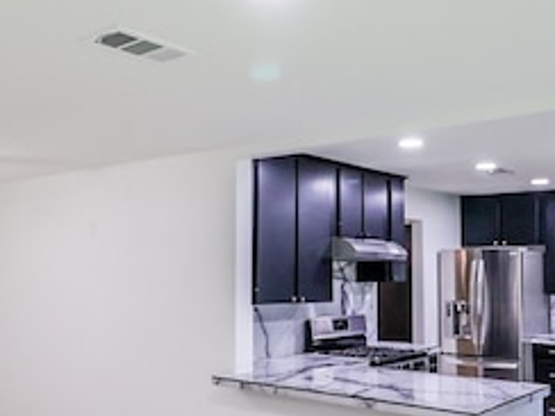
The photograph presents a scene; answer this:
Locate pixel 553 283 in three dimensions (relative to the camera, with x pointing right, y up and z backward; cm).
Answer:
(280, -78, -725)

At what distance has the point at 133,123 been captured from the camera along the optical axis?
3919mm

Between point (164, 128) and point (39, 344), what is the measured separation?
3023 millimetres

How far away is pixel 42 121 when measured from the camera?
382 cm

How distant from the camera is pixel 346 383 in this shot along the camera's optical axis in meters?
4.25

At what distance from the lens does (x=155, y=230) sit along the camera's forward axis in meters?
5.15

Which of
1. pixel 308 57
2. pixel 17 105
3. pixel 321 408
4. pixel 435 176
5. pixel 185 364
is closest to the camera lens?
pixel 308 57

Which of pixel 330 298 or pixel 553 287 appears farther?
pixel 553 287

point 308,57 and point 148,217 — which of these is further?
point 148,217

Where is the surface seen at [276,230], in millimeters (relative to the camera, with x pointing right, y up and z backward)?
(-15, -165, -4802)

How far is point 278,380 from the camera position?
14.2 feet

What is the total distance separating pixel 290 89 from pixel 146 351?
2.70 m

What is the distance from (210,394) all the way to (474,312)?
138 inches

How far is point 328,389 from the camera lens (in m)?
4.06

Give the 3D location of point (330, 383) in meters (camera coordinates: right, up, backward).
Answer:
(0.32, -1.08, -4.25)

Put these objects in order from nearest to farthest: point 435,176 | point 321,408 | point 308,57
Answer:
point 308,57 → point 321,408 → point 435,176

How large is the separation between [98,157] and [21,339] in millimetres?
2249

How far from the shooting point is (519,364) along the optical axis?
22.9 ft

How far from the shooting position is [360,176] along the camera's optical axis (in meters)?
5.55

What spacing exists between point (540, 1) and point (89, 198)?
4.26 m

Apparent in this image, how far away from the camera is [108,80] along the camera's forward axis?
3.04 metres

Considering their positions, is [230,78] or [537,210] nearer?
[230,78]

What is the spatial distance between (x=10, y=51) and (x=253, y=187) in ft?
7.61
